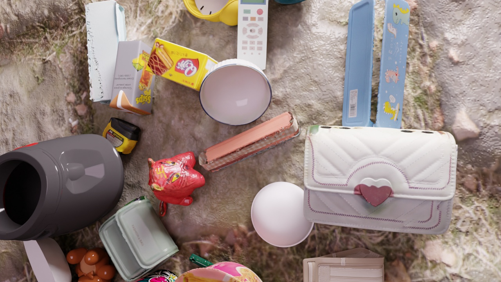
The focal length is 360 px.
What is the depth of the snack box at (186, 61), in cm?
63.3
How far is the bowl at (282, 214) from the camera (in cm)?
59.1
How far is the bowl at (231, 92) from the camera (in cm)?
60.4
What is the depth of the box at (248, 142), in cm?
62.3
